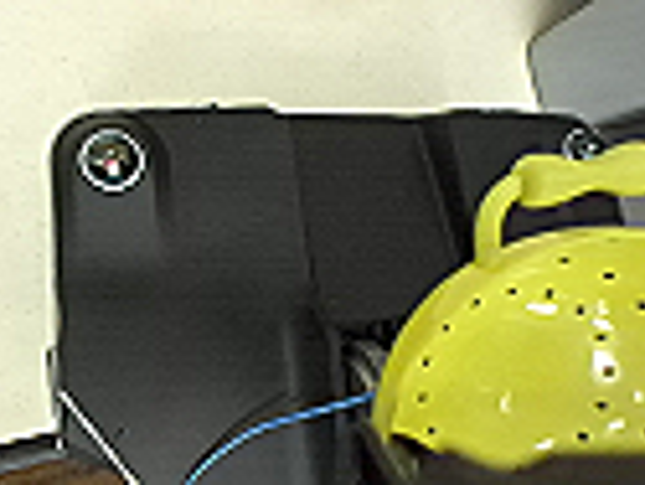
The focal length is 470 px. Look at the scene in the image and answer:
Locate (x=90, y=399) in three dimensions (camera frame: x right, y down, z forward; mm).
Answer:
(-190, 129, 372)

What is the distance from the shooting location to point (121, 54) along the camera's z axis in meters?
0.704

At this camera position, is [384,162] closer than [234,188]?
No

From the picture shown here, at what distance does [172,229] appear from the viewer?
419mm

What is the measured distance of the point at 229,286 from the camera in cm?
42.1

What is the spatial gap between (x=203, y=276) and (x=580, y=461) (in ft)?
1.175

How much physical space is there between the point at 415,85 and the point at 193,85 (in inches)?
16.16

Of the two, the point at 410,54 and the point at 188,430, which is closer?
the point at 188,430

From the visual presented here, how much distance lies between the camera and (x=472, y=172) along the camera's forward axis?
541mm

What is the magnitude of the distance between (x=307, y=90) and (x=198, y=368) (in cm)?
56.2

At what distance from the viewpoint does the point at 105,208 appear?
1.325 ft

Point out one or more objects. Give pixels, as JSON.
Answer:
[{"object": "yellow-green bowl", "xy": [559, 363]}]

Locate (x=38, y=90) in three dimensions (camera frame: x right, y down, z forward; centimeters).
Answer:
(-41.3, -22.2, 65.7)

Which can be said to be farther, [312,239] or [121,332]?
[312,239]

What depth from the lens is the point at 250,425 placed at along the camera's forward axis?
0.397 metres

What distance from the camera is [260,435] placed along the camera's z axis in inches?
15.68

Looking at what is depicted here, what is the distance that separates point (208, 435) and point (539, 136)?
499 mm

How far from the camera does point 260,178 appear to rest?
45.3 cm
